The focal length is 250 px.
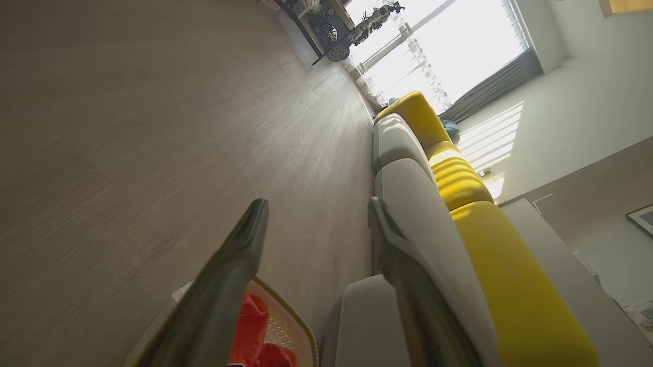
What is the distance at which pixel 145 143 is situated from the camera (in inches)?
23.30

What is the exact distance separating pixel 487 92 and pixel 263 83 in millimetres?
3757

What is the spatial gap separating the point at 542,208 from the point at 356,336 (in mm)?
2367

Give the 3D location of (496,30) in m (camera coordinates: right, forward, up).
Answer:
(2.437, 3.395, 2.068)

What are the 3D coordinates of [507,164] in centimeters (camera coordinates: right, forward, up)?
(185.3, 247.0, 12.1)

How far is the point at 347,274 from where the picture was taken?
100.1cm

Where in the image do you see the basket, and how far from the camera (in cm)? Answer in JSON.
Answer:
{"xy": [286, 306], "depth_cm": 49.8}

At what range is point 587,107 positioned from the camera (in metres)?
2.409

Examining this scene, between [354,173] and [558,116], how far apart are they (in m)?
2.567

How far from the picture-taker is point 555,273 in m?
1.439

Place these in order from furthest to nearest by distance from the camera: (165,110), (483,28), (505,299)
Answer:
(483,28) > (505,299) > (165,110)

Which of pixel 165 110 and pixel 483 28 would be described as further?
pixel 483 28

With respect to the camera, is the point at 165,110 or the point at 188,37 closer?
the point at 165,110

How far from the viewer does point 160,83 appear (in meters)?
0.726

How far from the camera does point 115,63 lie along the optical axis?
0.631 metres

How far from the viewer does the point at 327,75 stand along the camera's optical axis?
8.283 feet

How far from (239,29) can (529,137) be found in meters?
2.963

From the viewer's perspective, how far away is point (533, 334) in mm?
1017
